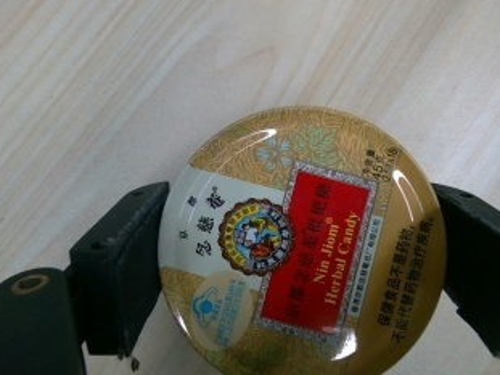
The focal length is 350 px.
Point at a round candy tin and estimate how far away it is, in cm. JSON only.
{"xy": [301, 239], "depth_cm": 8.1}
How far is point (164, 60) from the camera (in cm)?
13.1
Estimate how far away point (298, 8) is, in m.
0.135
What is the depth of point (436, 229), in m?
0.081
